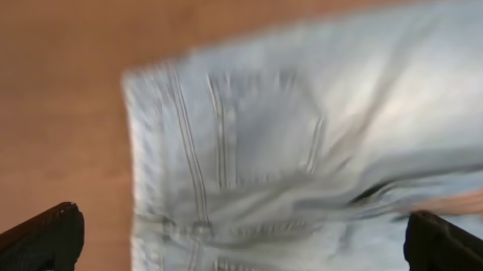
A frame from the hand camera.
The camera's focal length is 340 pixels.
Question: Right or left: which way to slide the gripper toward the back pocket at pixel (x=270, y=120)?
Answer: right

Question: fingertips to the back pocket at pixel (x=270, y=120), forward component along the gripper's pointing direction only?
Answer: ~27.6 cm

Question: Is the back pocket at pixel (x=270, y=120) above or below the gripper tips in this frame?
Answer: above

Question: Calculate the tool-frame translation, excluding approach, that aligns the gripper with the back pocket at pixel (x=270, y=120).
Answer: 2.7 cm to the right and 12.2 cm down

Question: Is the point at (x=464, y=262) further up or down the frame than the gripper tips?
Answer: down

